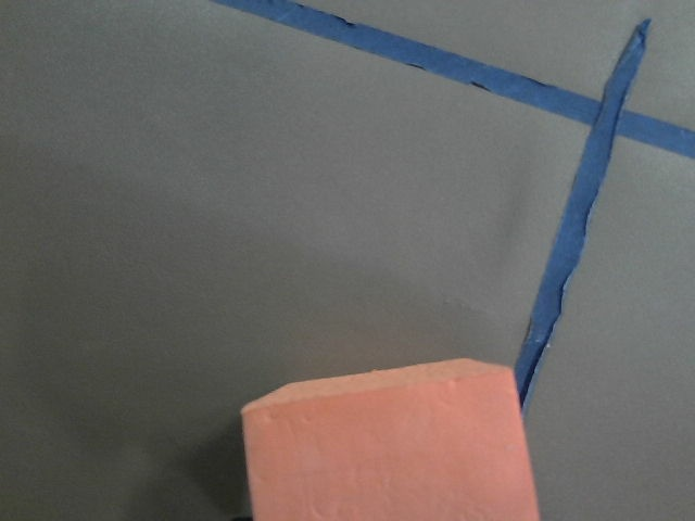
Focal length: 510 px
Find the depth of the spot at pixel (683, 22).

That's 0.185 metres.

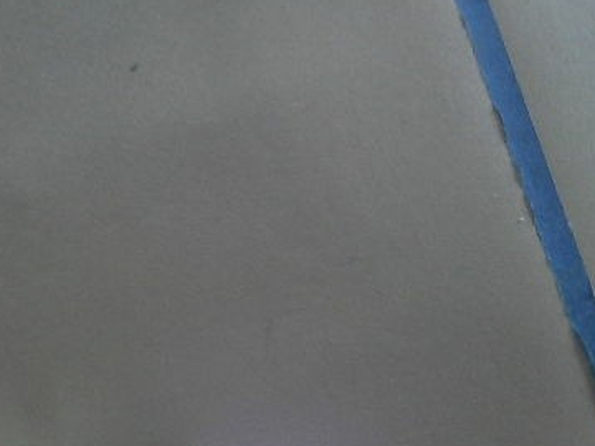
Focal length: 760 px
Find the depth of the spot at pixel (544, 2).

That's 0.252 metres.

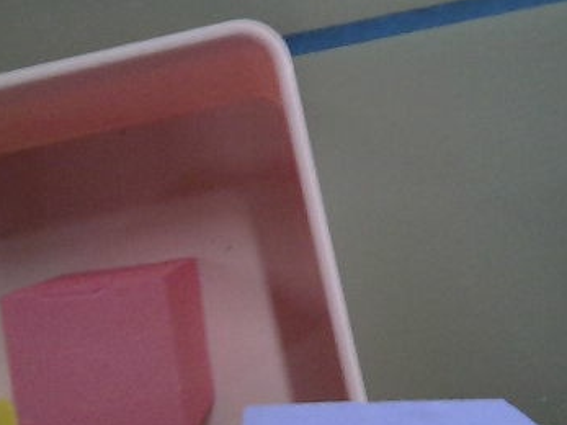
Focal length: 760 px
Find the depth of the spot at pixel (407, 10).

That's 0.327 metres.

